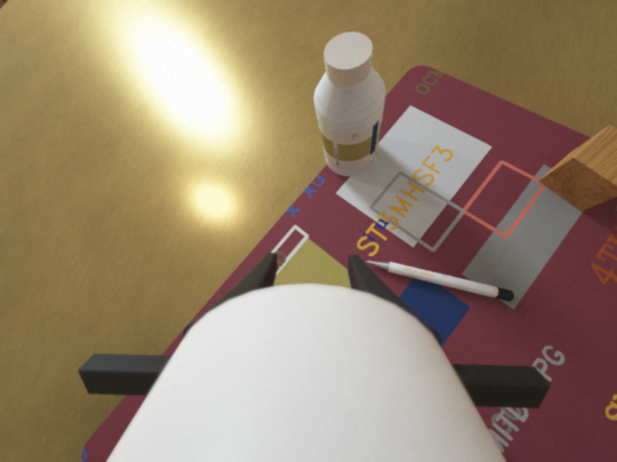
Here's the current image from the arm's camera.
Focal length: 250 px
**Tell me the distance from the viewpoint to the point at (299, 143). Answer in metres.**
approximately 0.281 m

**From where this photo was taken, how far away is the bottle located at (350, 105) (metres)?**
approximately 0.176 m

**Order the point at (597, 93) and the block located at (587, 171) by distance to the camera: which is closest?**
the block located at (587, 171)

